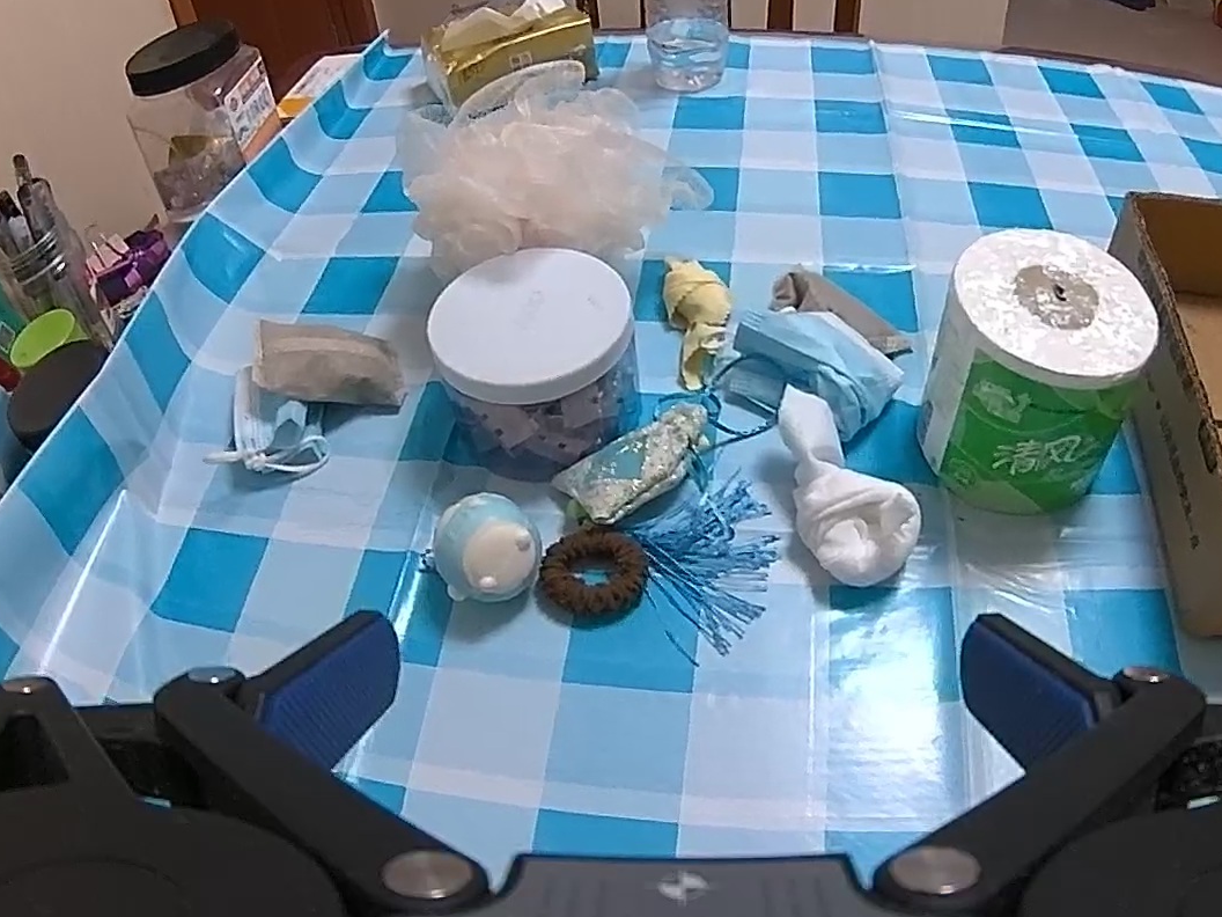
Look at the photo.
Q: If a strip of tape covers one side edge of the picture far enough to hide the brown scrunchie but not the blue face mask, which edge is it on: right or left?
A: Left.
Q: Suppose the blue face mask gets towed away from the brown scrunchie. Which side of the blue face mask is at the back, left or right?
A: Left.
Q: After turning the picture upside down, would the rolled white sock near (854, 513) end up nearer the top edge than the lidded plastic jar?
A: Yes.
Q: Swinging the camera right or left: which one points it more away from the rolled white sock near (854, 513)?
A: Left.
